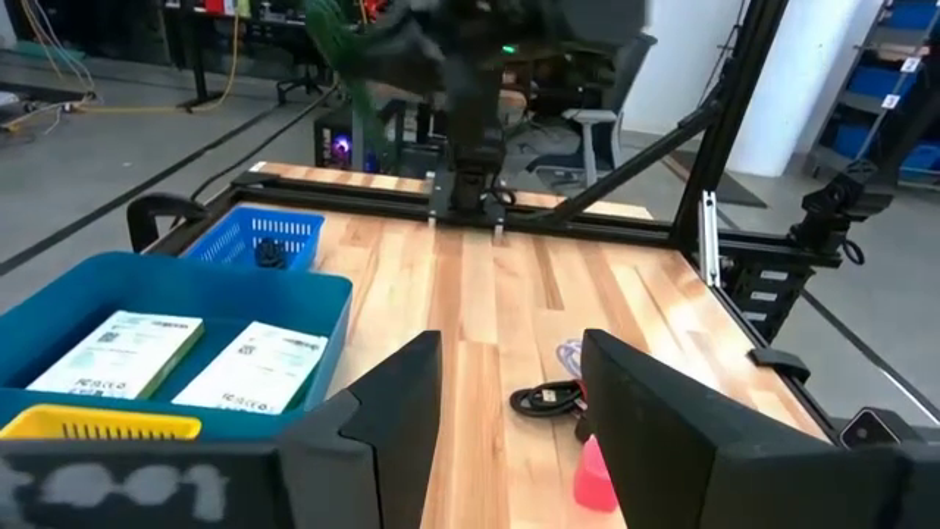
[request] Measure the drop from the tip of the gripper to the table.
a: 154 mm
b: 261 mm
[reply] b
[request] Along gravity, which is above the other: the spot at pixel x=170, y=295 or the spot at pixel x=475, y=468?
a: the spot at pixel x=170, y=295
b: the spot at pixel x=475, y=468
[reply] a
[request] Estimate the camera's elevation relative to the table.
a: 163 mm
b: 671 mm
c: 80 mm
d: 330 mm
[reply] d
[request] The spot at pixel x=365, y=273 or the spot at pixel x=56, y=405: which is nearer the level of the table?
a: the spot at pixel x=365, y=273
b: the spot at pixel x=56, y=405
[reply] a
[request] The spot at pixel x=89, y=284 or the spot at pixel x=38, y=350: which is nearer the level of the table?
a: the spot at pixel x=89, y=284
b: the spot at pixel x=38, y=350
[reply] b
